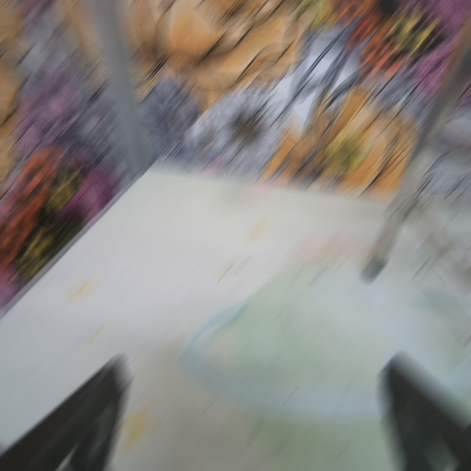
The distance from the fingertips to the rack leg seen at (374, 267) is 8.8 inches.
